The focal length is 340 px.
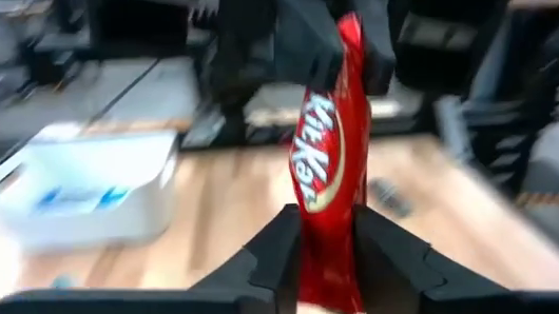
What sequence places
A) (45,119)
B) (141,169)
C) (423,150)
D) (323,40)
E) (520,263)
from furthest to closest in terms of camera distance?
1. (45,119)
2. (423,150)
3. (141,169)
4. (520,263)
5. (323,40)

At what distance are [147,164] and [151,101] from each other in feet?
10.517

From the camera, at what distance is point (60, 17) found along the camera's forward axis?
2.858ft

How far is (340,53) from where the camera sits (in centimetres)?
8.6

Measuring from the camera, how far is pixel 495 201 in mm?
442

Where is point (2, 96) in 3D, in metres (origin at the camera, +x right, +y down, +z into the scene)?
(-2.855, -0.626, 3.630)

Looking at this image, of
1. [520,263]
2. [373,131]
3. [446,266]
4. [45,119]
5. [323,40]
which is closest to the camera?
[446,266]

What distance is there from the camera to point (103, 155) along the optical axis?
1.616 ft

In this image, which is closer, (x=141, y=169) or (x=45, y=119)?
(x=141, y=169)

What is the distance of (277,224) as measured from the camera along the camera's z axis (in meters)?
0.088

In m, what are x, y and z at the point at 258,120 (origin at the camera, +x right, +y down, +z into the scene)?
(-0.038, -0.068, 0.648)

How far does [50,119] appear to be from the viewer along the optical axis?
3170mm

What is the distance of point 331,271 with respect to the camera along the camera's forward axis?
97mm

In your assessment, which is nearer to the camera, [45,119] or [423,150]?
[423,150]

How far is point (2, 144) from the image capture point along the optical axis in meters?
2.742

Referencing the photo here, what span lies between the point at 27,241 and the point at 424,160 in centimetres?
55.0

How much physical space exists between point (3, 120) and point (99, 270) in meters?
3.668

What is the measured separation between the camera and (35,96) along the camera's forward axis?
3757mm

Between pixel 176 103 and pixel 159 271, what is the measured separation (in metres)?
3.194

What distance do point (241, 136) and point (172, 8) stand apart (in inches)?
18.16

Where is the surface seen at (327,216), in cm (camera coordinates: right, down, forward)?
(1.3, 1.6, 9.4)

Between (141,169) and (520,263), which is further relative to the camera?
(141,169)

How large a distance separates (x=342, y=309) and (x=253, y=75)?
0.090 metres
